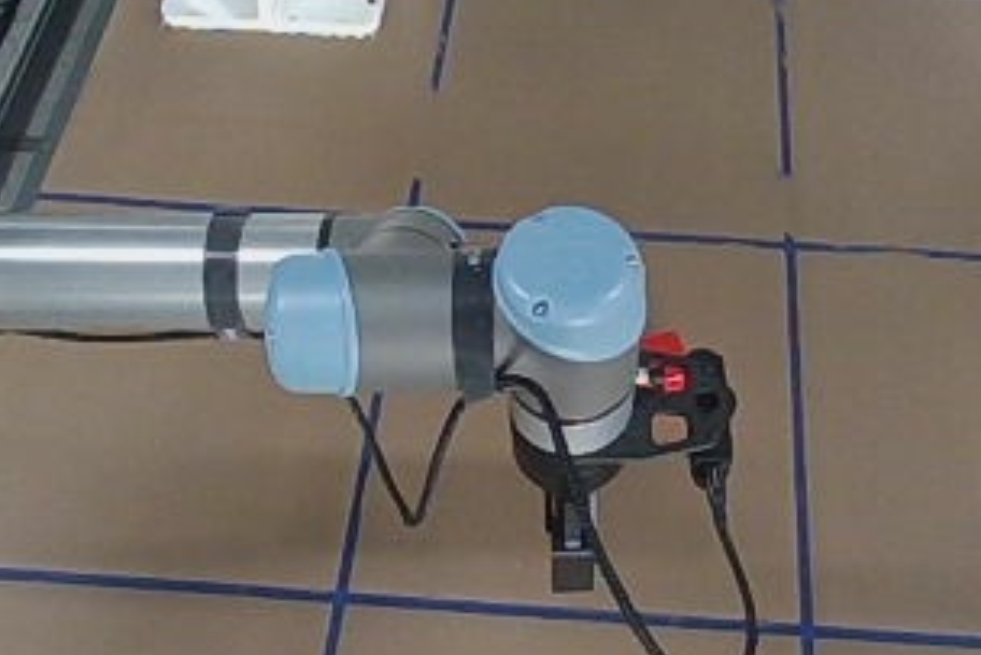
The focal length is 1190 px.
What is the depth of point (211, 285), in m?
0.72
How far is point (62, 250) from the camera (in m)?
0.72
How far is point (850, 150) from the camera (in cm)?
131.2
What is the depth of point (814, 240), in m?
1.25
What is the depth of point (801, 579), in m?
1.03
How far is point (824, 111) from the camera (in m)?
1.35
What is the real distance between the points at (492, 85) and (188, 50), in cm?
36.4
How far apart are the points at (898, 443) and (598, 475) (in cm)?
48.5
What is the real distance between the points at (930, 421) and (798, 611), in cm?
23.5
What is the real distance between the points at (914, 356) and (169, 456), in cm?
71.5
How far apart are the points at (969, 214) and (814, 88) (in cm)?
23.1
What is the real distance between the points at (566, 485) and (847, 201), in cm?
65.2
